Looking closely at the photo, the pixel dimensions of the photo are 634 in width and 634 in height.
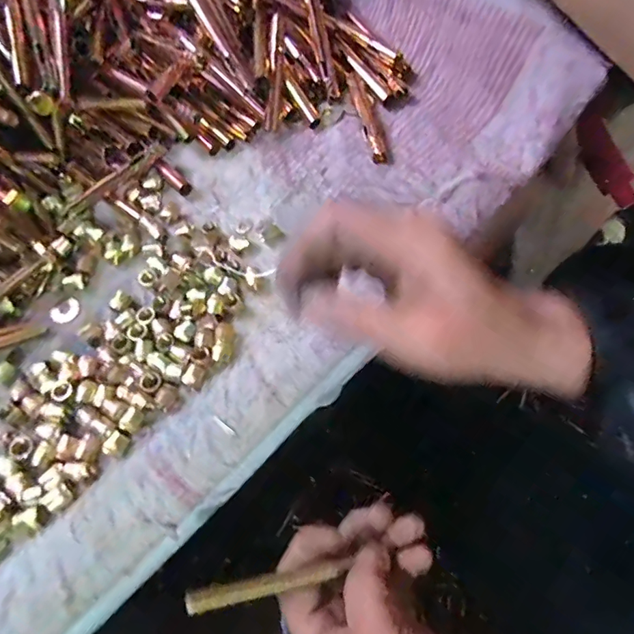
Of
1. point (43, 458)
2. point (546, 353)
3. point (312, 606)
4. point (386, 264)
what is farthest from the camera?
point (43, 458)

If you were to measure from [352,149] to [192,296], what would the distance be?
0.164m

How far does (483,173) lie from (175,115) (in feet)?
0.770

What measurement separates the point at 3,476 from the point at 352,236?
0.775 feet

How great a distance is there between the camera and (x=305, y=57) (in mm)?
378

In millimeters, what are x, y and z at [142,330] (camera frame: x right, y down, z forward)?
(-111, 8, 290)

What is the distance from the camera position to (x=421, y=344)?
0.184 meters

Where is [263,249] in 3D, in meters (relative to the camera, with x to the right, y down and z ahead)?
(-0.038, -0.048, 0.324)

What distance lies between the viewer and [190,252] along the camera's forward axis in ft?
1.045

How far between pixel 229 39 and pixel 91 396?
0.284m

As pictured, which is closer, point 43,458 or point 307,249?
point 307,249

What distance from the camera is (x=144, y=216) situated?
1.097 feet

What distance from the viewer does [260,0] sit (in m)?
0.363

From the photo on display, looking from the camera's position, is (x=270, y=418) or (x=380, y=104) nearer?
(x=270, y=418)

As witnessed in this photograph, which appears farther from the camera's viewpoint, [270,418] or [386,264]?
[270,418]

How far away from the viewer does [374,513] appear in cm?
25.8

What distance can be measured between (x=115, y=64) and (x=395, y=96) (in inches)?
8.57

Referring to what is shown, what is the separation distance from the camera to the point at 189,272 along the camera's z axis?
31.0 cm

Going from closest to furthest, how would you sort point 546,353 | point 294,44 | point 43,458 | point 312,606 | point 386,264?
point 386,264, point 546,353, point 312,606, point 43,458, point 294,44

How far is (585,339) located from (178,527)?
23.0cm

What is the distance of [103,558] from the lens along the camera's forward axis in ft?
0.780

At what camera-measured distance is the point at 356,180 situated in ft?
1.099

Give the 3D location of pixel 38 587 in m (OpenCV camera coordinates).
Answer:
(-0.141, 0.137, 0.230)
